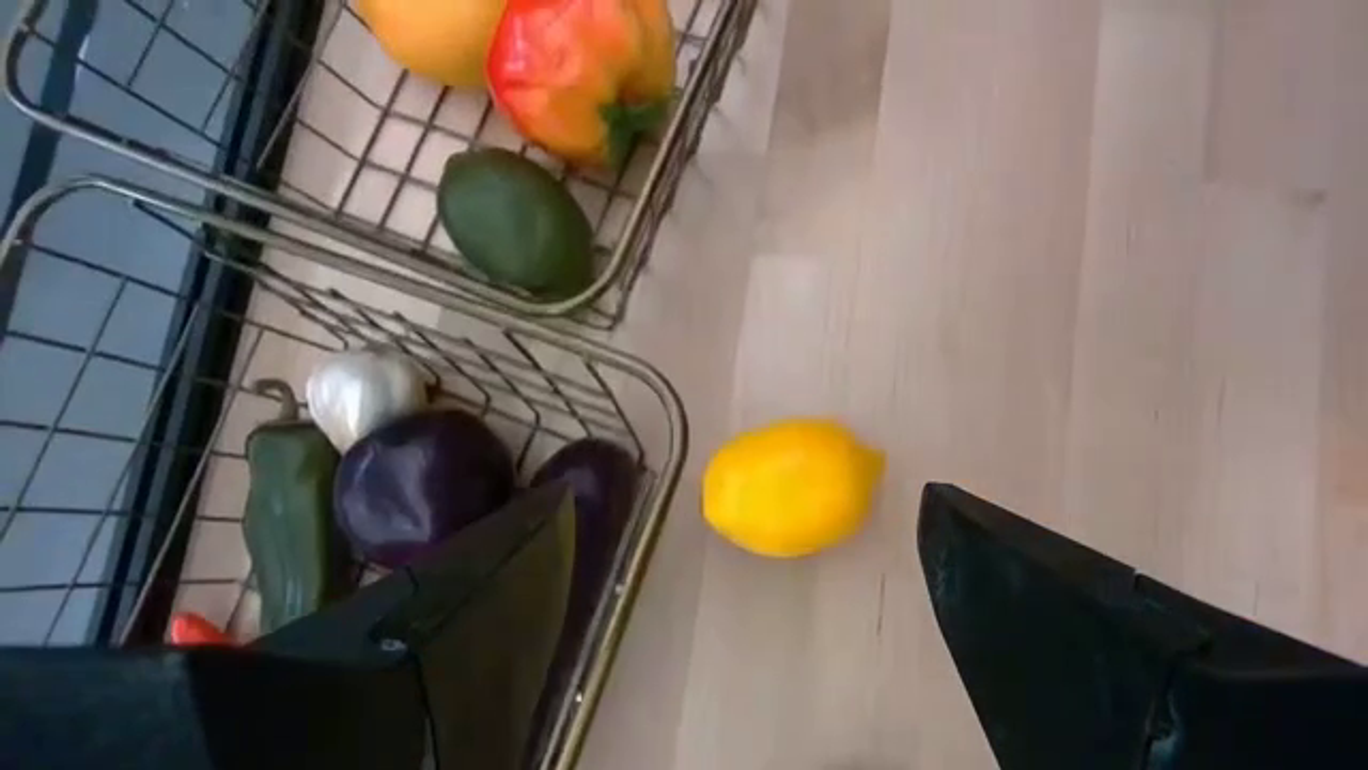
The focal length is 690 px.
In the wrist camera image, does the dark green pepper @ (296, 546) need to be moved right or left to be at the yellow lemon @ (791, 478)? Right
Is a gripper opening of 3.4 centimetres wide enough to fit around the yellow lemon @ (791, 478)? No
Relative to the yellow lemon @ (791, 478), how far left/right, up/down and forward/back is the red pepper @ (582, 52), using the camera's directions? 7.7 centimetres to the left / 15.9 centimetres up / 0.8 centimetres forward
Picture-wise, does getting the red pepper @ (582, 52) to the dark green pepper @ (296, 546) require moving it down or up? Down
